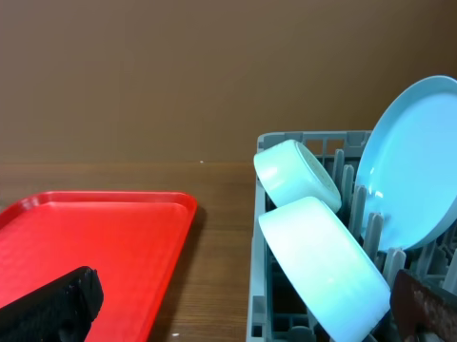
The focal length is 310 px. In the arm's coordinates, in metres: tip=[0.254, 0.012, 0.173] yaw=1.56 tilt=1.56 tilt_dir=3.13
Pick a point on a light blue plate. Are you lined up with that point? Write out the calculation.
Light blue plate: at (421, 165)
Spot straight below the gripper: below the image
Offset right in the image ~ 0.186 m
Offset up in the image ~ 0.232 m
Image right, in the arm's axes = (cos(yaw), sin(yaw)) = (cos(1.56), sin(1.56)) = (0.011, 1.000)
Image up, in the arm's axes = (-sin(yaw), cos(yaw)) = (-1.000, 0.011)
Move = offset right * image right + offset up * image up = 0.186 * (0.011, 1.000) + 0.232 * (-1.000, 0.011) = (-0.230, 0.189) m
New position = tip + move = (0.254, 0.012) + (-0.230, 0.189) = (0.024, 0.201) m
Distance to move = sqrt((-0.230)**2 + 0.189**2) = 0.298 m
Lined up (within 0.02 m)? 0.298 >= 0.02, so no
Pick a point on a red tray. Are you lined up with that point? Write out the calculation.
Red tray: at (114, 232)
Spot straight below the gripper: below the image
Offset right in the image ~ -0.189 m
Offset up in the image ~ 0.277 m
Image right, in the arm's axes = (cos(yaw), sin(yaw)) = (cos(1.56), sin(1.56)) = (0.011, 1.000)
Image up, in the arm's axes = (-sin(yaw), cos(yaw)) = (-1.000, 0.011)
Move = offset right * image right + offset up * image up = -0.189 * (0.011, 1.000) + 0.277 * (-1.000, 0.011) = (-0.279, -0.186) m
New position = tip + move = (0.254, 0.012) + (-0.279, -0.186) = (-0.025, -0.174) m
Distance to move = sqrt((-0.279)**2 + (-0.186)**2) = 0.335 m
Lined up (within 0.02 m)? 0.335 >= 0.02, so no
